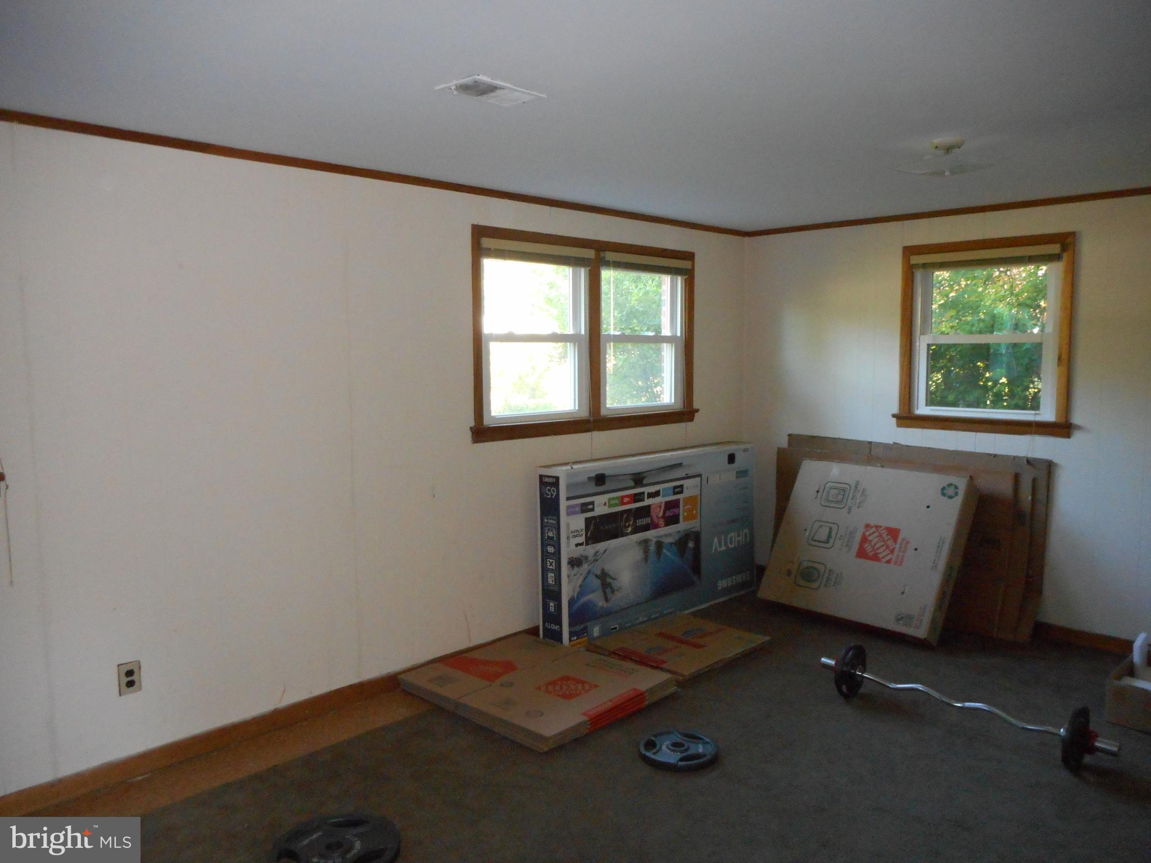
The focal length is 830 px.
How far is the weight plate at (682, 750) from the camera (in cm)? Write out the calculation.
Edge pixels: (638, 746), (717, 756)
Real span: about 29.9 cm
Span in the image = sqrt((717 - 638)^2 + (756 - 746)^2) = 80 px
Distance = focal length * real span / span in the image = 830 * 29.9 / 80 = 310.2 cm
